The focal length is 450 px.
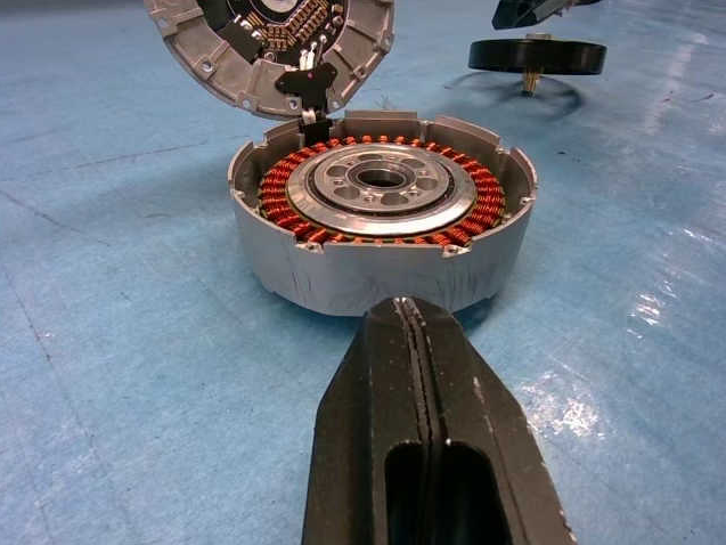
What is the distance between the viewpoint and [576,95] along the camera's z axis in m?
0.300

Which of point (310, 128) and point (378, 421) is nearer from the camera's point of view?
point (378, 421)

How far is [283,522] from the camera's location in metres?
0.091

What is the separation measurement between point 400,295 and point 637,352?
7.3 cm

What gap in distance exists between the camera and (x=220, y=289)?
14.4 cm

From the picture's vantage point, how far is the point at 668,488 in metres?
0.100

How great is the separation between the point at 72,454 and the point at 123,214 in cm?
10.0

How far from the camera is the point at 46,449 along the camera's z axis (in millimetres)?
101

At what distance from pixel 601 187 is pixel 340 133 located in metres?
0.122

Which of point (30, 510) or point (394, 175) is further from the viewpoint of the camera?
point (394, 175)

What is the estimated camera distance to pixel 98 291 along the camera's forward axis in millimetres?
140

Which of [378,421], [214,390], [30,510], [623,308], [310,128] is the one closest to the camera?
[378,421]

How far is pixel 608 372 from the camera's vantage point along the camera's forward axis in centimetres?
12.4

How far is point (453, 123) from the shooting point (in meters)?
0.170

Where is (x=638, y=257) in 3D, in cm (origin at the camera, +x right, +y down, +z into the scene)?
(10.2, -0.6, 16.5)

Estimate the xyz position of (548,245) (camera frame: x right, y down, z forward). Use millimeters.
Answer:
(70, -10, 169)

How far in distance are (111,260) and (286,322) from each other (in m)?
0.068

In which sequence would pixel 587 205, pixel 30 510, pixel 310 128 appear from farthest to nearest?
pixel 587 205
pixel 310 128
pixel 30 510

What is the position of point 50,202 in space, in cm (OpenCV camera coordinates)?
(-12.5, -2.8, 17.7)

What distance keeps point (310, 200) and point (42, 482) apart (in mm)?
95

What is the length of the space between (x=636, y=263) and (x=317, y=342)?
120 mm

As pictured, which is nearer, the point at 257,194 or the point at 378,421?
the point at 378,421

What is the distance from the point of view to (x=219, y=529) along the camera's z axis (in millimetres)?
90
